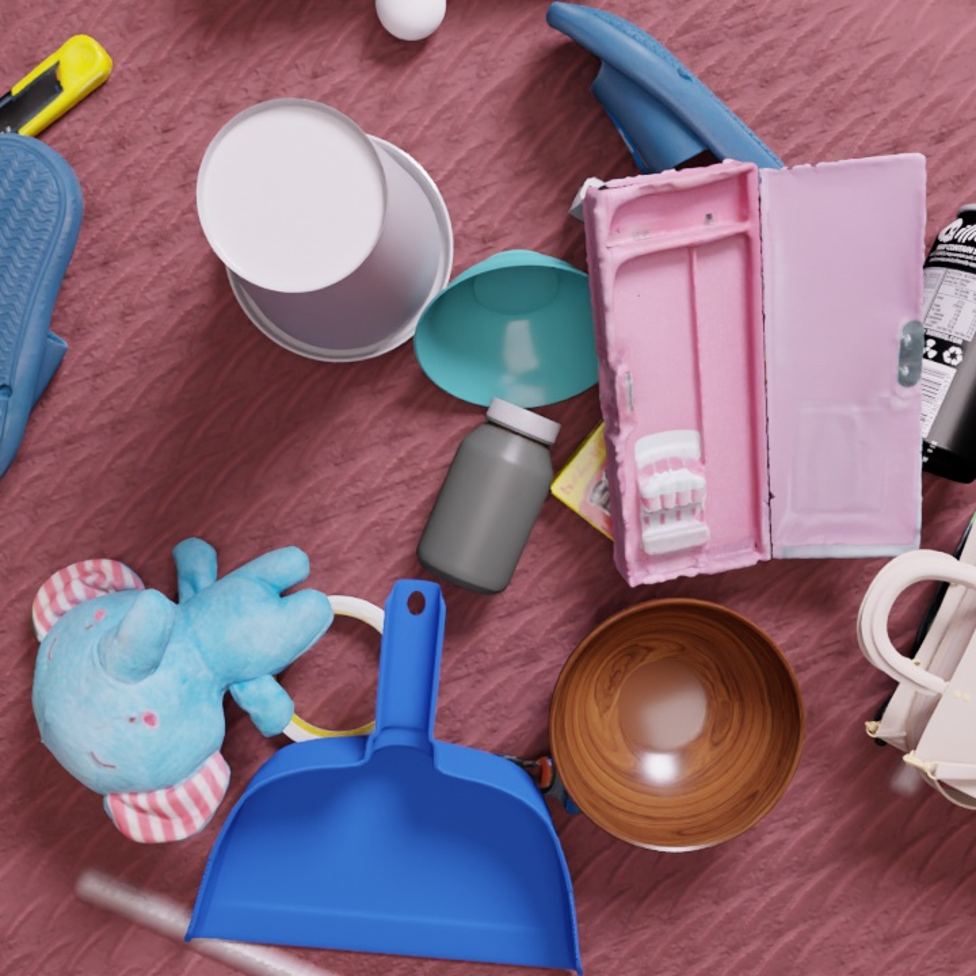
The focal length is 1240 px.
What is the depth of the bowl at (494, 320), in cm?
71.8
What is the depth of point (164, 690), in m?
0.650
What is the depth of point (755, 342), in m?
0.659
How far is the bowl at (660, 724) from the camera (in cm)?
74.1
